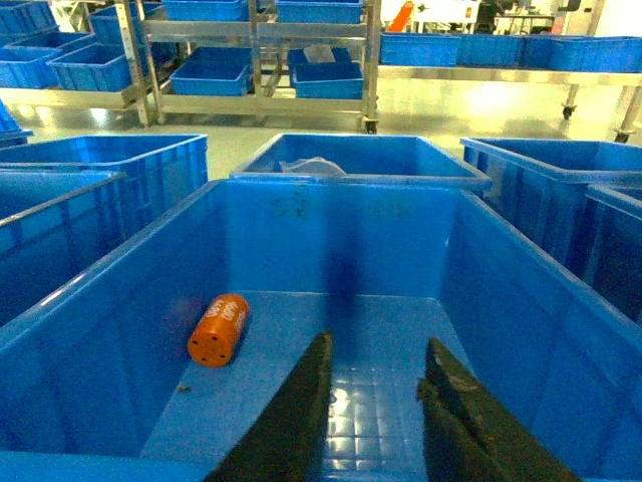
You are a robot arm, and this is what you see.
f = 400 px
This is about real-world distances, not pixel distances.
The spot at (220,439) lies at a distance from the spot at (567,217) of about 519 mm.
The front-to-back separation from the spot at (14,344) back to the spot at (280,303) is 342 mm.
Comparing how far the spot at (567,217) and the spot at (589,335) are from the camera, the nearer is the spot at (589,335).
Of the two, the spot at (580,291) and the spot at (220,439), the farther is the spot at (220,439).
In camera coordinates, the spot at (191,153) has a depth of 856 mm.
